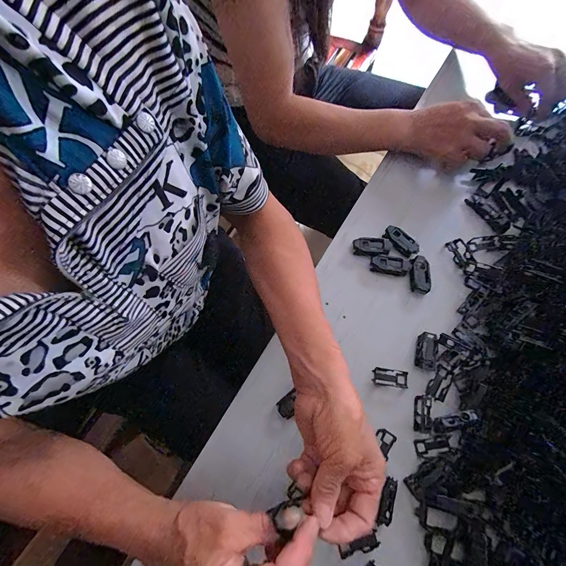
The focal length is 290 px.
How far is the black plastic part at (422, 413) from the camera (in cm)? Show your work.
Edges: (423, 394), (422, 433)
Physical size ≈ 4.3 cm
Apparent size = √((423 - 422)² + (433 - 394)²) = 39 px
Depth = focal length · physical size / apparent size = 290 · 4.3 / 39 = 32.0 cm
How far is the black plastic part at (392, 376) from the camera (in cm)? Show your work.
Edges: (372, 375), (407, 380)
Physical size ≈ 4.1 cm
Apparent size = √((407 - 372)² + (380 - 375)²) = 35 px
Depth = focal length · physical size / apparent size = 290 · 4.1 / 35 = 34.0 cm
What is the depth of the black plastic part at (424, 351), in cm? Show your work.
Edges: (429, 332), (423, 370)
Physical size ≈ 4.5 cm
Apparent size = √((429 - 423)² + (370 - 332)²) = 38 px
Depth = focal length · physical size / apparent size = 290 · 4.5 / 38 = 34.3 cm
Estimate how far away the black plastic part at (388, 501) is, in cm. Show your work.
Edges: (391, 477), (383, 525)
Physical size ≈ 4.9 cm
Apparent size = √((391 - 383)² + (525 - 477)²) = 49 px
Depth = focal length · physical size / apparent size = 290 · 4.9 / 49 = 29.0 cm
